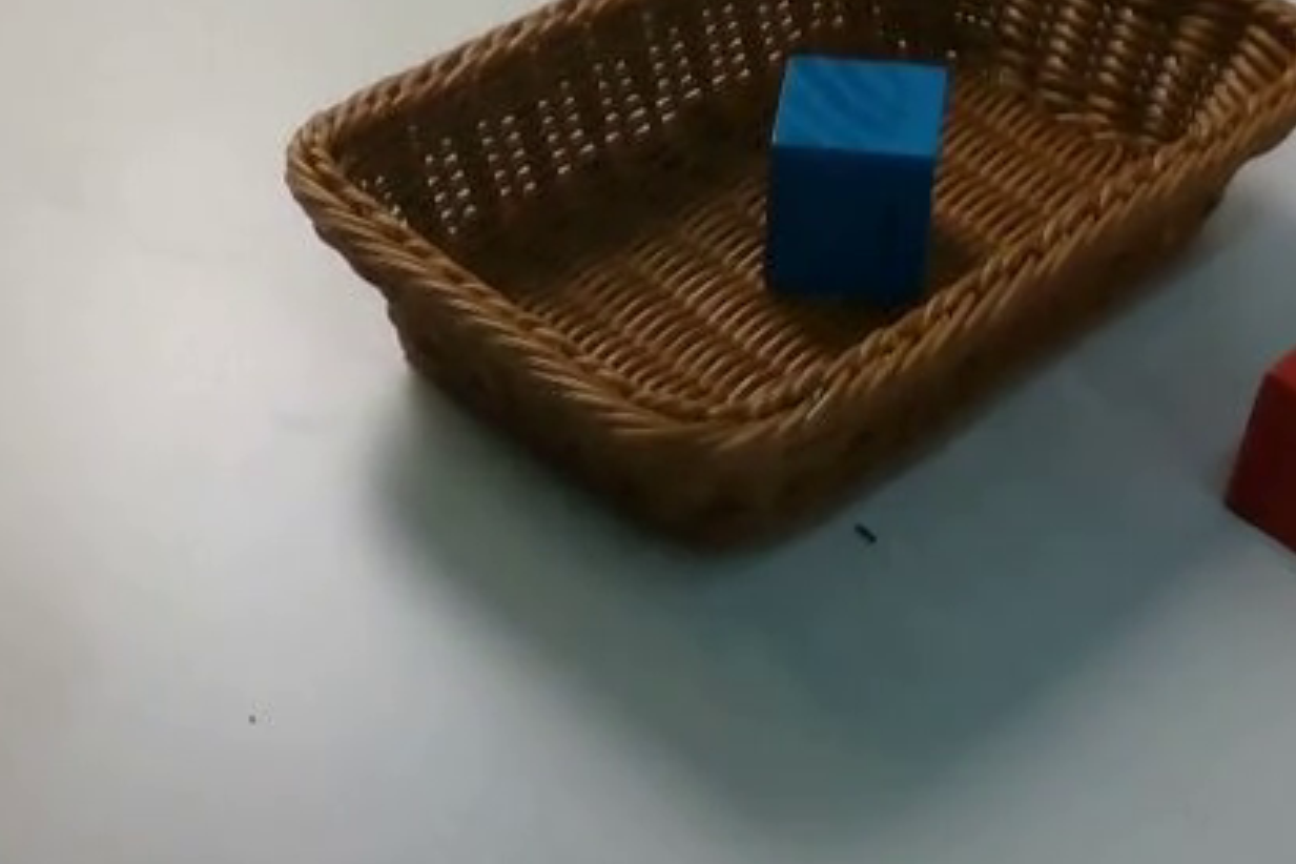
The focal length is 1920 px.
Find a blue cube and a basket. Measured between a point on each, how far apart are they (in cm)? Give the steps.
Blue cube: at (856, 137), depth ≈ 57.1 cm
Basket: at (547, 187), depth ≈ 62.7 cm
Offset in the image plane ≈ 9.5 cm
Depth offset = 62.7 − 57.1 = 5.6 cm
Total distance = √(offset in the image plane² + depth offset²) = √(9.5² + 5.6²) = 11.0 cm
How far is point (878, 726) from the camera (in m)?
0.507
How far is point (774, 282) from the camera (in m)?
0.608
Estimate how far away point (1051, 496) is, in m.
0.568
